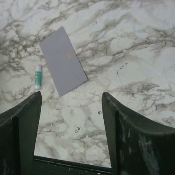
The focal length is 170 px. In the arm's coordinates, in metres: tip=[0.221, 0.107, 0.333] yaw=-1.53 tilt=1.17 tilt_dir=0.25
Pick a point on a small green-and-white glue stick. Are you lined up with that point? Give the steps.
Small green-and-white glue stick: pixel (39, 77)
Spot straight below the gripper: (130, 109)
Offset right in the picture ≈ -0.295 m
Offset up in the picture ≈ 0.117 m
Picture right, in the arm's axes = (cos(yaw), sin(yaw)) = (cos(-1.53), sin(-1.53)) = (0.041, -0.999)
Picture up, in the arm's axes = (-sin(yaw), cos(yaw)) = (0.999, 0.041)
Move = offset right · picture right + offset up · picture up = -0.295 · (0.041, -0.999) + 0.117 · (0.999, 0.041) = (0.105, 0.300) m
Goal = tip + move = (0.221, 0.107) + (0.105, 0.300) = (0.326, 0.407) m
Distance to move = √(0.105² + 0.300²) = 0.318 m
Lined up (within 0.02 m)? 0.318 ≥ 0.02, so no
